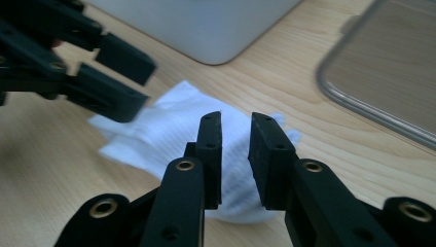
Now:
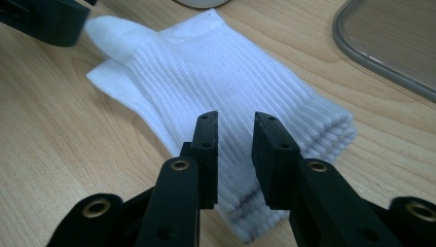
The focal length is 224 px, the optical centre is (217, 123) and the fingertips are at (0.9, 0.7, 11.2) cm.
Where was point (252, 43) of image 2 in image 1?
[255, 91]
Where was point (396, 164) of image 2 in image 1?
[368, 179]
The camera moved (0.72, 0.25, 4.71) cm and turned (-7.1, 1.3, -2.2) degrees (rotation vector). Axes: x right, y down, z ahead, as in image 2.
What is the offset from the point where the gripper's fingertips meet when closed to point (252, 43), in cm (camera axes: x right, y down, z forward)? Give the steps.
In image 1: (255, 91)
Lens distortion: small
With the camera's turn undone = (255, 91) rotated by (7.1, -1.3, 2.2) degrees = (252, 64)
Disparity in y = 64 - 43 = 21 px
Pixels from centre = 64 - 123 = -59 px
Depth = (focal length * move down - pixels from centre * move ahead) / disparity = (224 * 0.25 - (-59) * 4.71) / 21 = (56 - (-277.89)) / 21 = 333.89 / 21 = 15.9 cm
Right of the camera = (x - centre x) * depth / focal length = (252 - 217) * 15.9 / 224 = 2.5 cm
Down from the camera = (y - centre y) * depth / focal length = (43 - 123) * 15.9 / 224 = -5.7 cm
From the fingertips = (right, down, depth) - fingertips = (2.5, -5.7, 15.9) - (0.9, 0.7, 11.2) = (1.6, -6.4, 4.7) cm
Between the fingers? no
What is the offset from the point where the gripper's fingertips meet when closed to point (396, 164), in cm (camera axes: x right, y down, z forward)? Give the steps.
In image 1: (368, 179)
Lens distortion: small
With the camera's turn undone = (368, 179) rotated by (7.1, -1.3, 2.2) degrees = (356, 155)
Disparity in x = 356 - 396 = -40 px
Pixels from centre = 356 - 217 = 139 px
Depth = (focal length * move right - pixels from centre * move ahead) / disparity = (224 * 0.72 - 139 * 4.71) / (-40) = (161.28 - 654.69) / (-40) = -493.41 / (-40) = 12.3 cm
Right of the camera = (x - centre x) * depth / focal length = (396 - 217) * 12.3 / 224 = 9.8 cm
Down from the camera = (y - centre y) * depth / focal length = (164 - 123) * 12.3 / 224 = 2.3 cm
From the fingertips = (right, down, depth) - fingertips = (9.8, 2.3, 12.3) - (0.9, 0.7, 11.2) = (8.9, 1.6, 1.1) cm
Between the fingers? no
